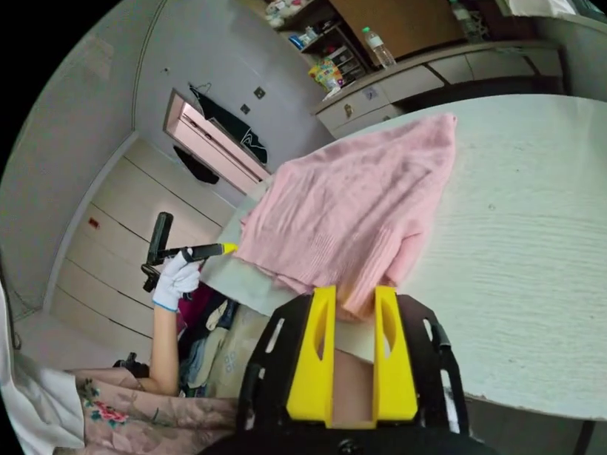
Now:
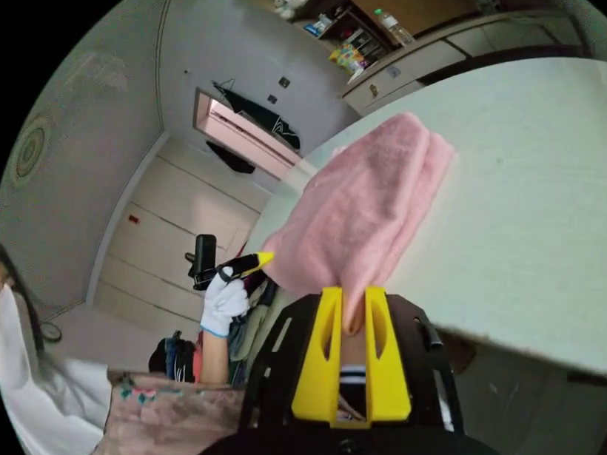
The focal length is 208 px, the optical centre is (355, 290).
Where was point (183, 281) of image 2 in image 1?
[139, 294]
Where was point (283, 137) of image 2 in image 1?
[251, 149]
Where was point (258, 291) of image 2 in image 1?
[216, 313]
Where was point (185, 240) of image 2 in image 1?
[142, 250]
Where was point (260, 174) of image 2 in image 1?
[224, 185]
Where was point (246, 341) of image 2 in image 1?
[204, 364]
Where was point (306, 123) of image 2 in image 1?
[276, 138]
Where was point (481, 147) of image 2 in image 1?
[468, 186]
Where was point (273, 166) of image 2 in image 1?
[238, 179]
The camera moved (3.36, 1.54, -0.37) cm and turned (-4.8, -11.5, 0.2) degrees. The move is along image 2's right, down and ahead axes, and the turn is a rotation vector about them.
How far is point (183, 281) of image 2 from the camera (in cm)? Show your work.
Same point in image 1: (139, 294)
Lens distortion: too large to triangulate
Estimated depth ≈ 272.4 cm
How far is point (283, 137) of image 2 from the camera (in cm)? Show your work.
Same point in image 1: (251, 149)
Lens distortion: too large to triangulate
Estimated depth ≈ 193.7 cm
